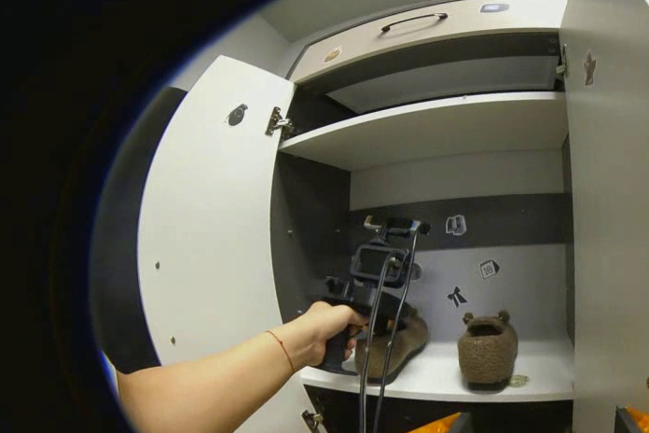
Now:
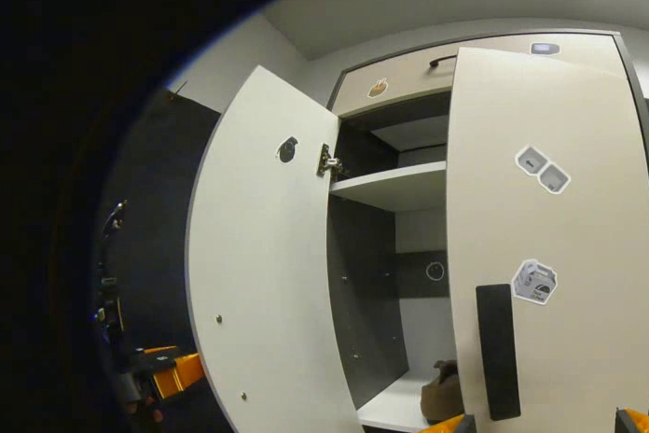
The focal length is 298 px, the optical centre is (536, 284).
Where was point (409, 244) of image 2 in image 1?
[365, 201]
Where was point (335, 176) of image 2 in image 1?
[285, 135]
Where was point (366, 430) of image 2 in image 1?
[308, 390]
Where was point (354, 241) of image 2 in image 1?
[303, 197]
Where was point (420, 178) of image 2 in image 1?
[360, 129]
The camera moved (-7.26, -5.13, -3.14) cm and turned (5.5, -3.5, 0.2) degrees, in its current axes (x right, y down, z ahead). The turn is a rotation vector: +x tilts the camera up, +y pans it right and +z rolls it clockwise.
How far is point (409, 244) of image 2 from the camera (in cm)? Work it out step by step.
In image 1: (365, 201)
Lens distortion: too large to triangulate
Depth by eye ≈ 68.0 cm
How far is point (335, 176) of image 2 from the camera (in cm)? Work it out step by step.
In image 1: (285, 135)
Lens distortion: too large to triangulate
Depth by eye ≈ 39.9 cm
